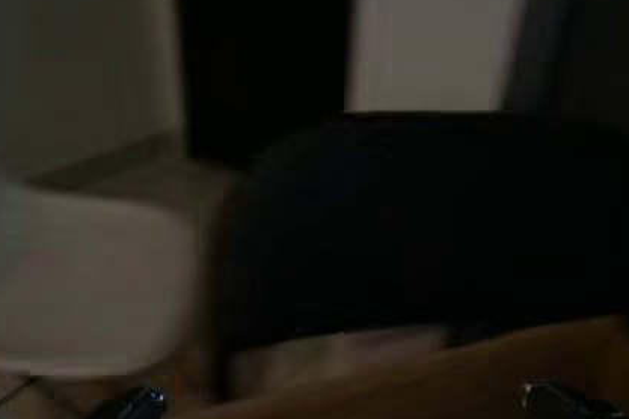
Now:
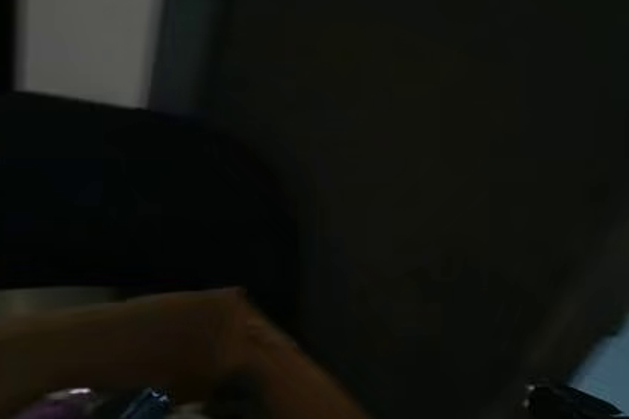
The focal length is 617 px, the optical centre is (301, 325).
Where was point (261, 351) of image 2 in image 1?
out of view
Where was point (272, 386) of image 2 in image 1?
out of view
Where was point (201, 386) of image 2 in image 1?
out of view
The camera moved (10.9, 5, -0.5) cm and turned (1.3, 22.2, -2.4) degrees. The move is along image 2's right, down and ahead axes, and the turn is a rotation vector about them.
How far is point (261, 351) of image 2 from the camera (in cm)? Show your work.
Match in image 1: out of view, so can't triangulate
Depth by eye ~ 53.7 cm
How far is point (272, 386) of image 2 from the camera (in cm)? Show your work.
Match in image 1: out of view, so can't triangulate
Depth by eye ~ 53.2 cm
